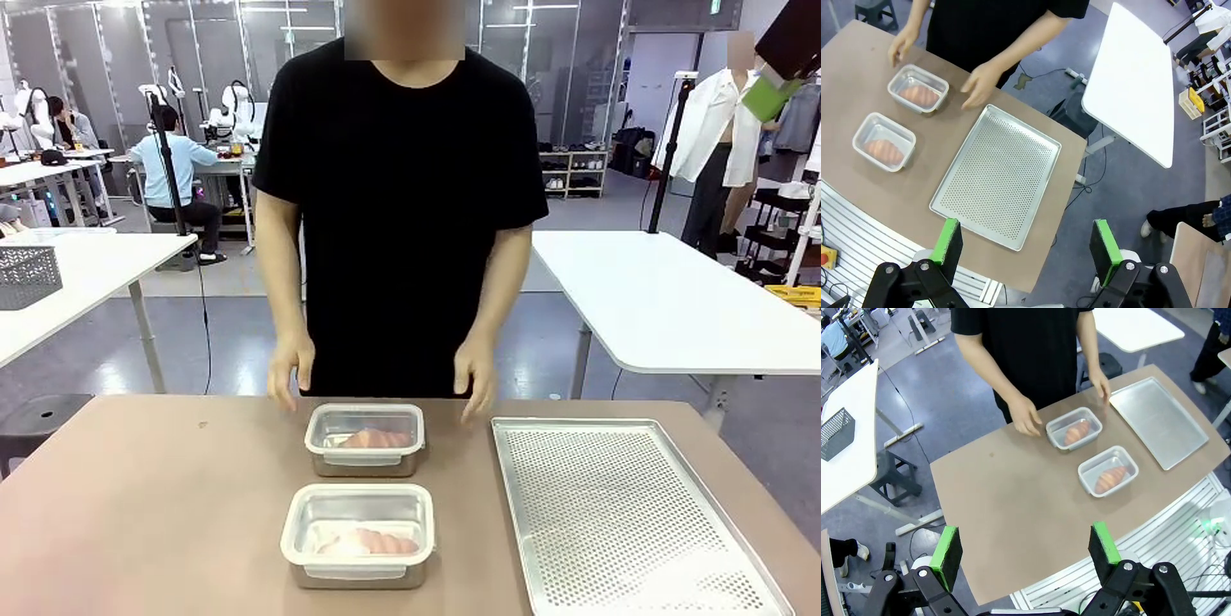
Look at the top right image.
please estimate depth for the perforated metal tray at (997,174) -> About 73.6cm
check: width of the perforated metal tray at (997,174) < 70cm? Write 1 for yes and 0 for no. -> 1
